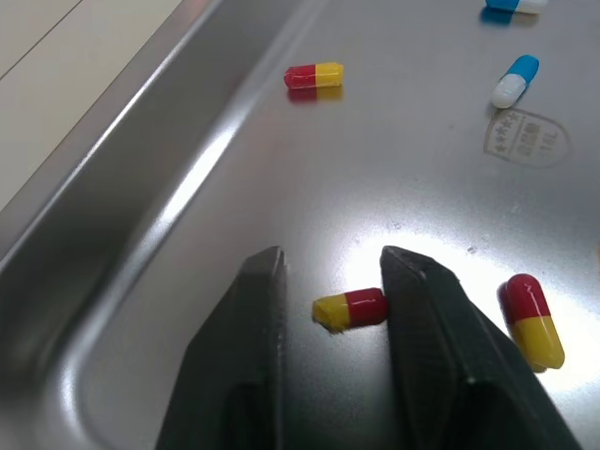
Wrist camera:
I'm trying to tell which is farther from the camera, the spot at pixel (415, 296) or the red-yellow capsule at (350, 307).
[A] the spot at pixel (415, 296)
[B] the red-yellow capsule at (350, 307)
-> [B] the red-yellow capsule at (350, 307)
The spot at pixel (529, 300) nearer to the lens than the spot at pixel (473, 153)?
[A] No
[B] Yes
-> [B] Yes
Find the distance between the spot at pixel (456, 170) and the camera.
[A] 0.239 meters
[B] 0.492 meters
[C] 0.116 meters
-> [C] 0.116 meters
